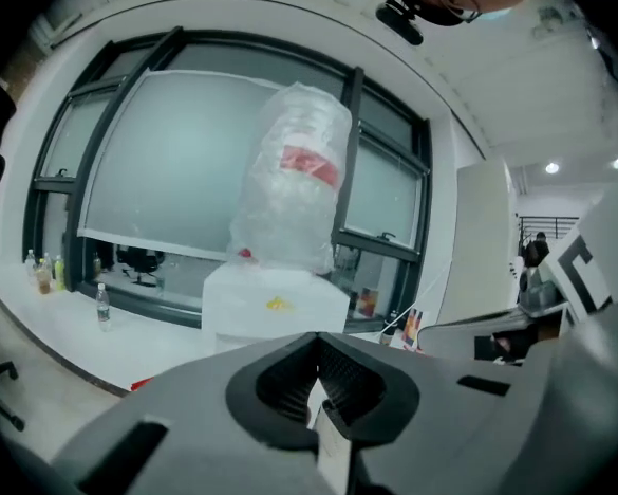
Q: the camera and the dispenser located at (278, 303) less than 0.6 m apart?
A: yes
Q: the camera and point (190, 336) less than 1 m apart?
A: yes
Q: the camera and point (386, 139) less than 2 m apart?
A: yes
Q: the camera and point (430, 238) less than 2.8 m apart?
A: yes
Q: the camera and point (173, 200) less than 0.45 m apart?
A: no
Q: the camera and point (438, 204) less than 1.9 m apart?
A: yes
